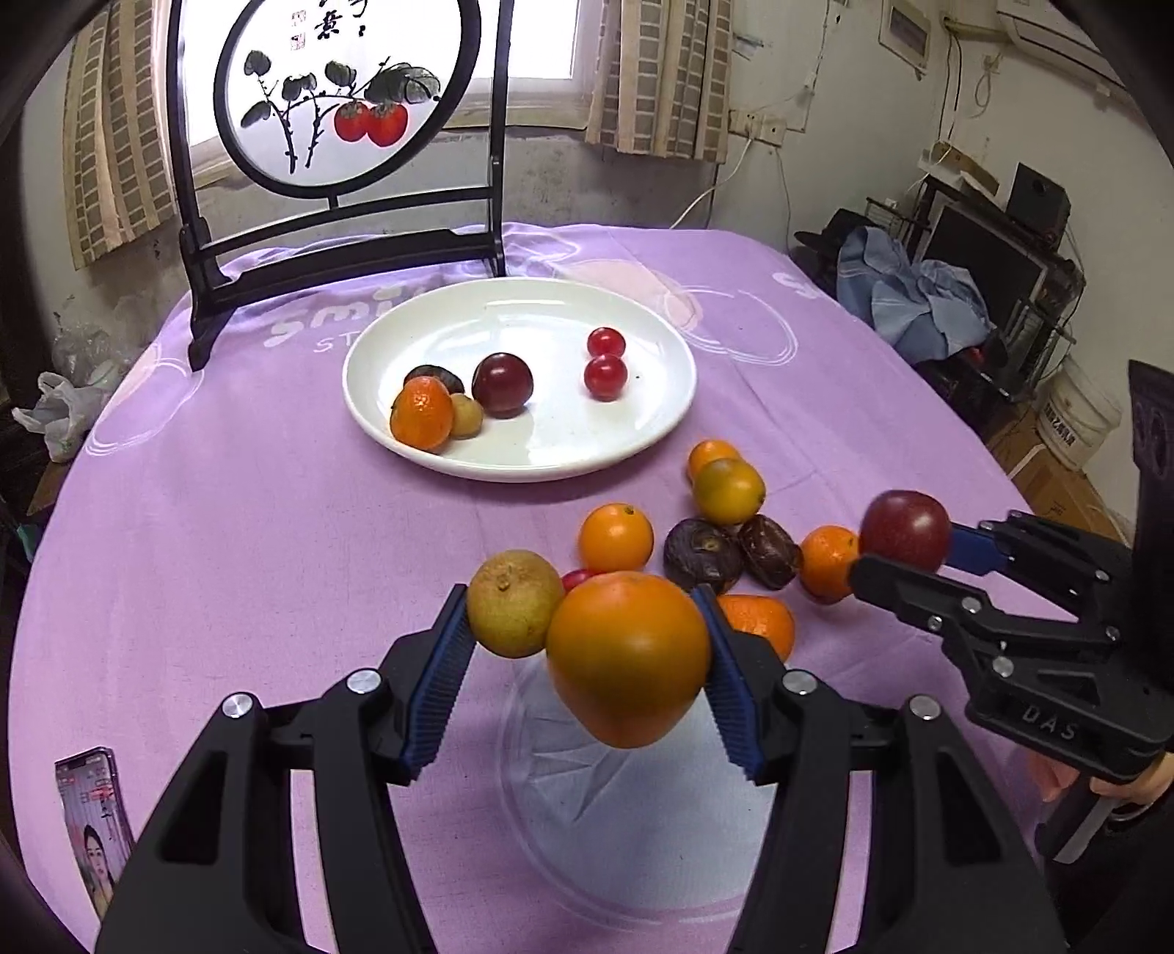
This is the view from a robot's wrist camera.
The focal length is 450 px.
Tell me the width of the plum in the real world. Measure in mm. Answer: 41
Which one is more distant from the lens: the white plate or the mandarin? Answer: white plate
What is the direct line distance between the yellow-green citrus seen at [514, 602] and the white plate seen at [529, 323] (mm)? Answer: 327
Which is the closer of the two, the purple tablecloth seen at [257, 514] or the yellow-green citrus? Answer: yellow-green citrus
